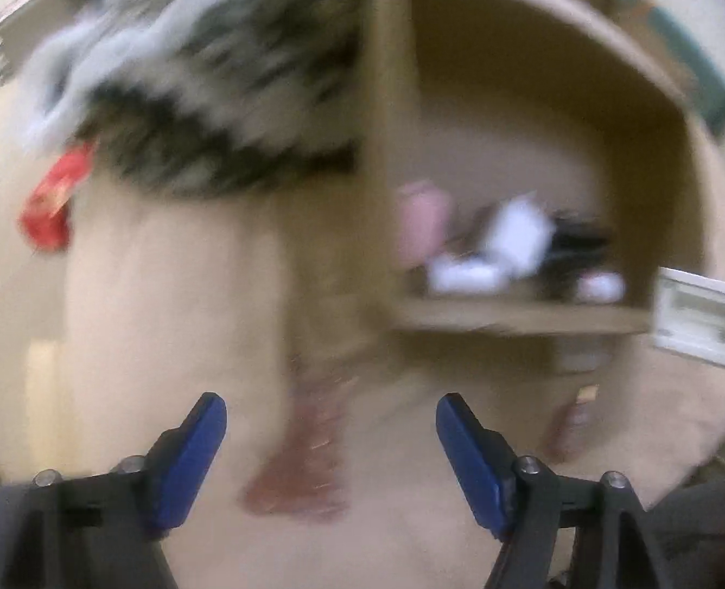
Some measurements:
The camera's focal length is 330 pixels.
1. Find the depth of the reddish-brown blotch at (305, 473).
173 millimetres
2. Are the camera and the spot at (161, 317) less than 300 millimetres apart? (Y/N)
Y
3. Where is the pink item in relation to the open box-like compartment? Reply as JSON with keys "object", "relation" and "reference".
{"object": "pink item", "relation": "in", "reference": "open box-like compartment"}
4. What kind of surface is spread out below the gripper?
A plain beige or tan surface
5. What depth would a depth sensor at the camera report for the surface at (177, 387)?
174 millimetres
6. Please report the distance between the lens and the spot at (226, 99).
157 millimetres
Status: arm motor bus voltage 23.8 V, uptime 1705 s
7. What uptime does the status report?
1705 s
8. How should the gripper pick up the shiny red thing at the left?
Close the fingers gently around its middle, since it may be a soft wrapper that crushes easily.
